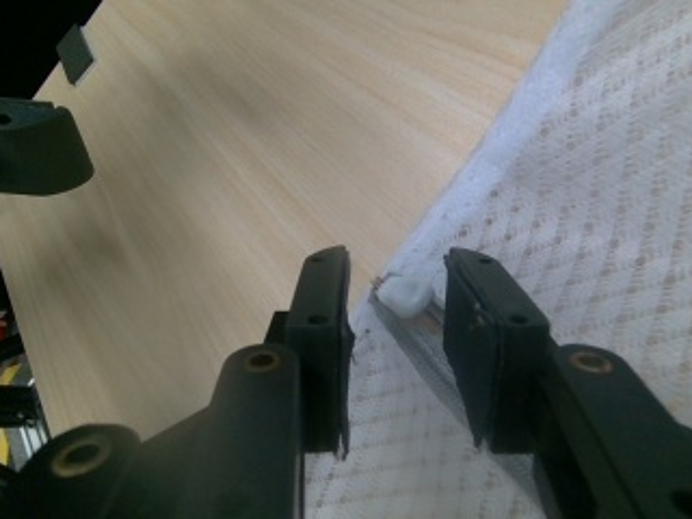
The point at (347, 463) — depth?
13.2 cm
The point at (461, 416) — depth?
11.8 cm
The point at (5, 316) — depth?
145.3 cm
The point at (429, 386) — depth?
12.5 cm
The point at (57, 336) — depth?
22.2 cm
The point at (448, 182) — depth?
13.5 cm
